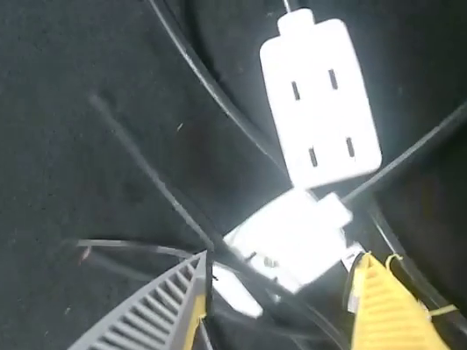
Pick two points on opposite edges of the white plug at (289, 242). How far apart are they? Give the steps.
Actual size: about 3.8 cm
Edges: (256, 269), (341, 202)
Size in pixels = sqrt((341 - 256)^2 + (269 - 202)^2) = 108 px
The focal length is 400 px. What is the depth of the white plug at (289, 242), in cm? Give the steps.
Depth = focal length * actual size / size in pixels = 400 * 3.8 / 108 = 14.1 cm
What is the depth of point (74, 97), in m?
0.16
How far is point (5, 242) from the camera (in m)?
0.18
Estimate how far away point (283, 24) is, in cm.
13.7
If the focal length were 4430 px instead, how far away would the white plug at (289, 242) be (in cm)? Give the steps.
Depth = focal length * actual size / size in pixels = 4430 * 3.8 / 108 = 155.9 cm
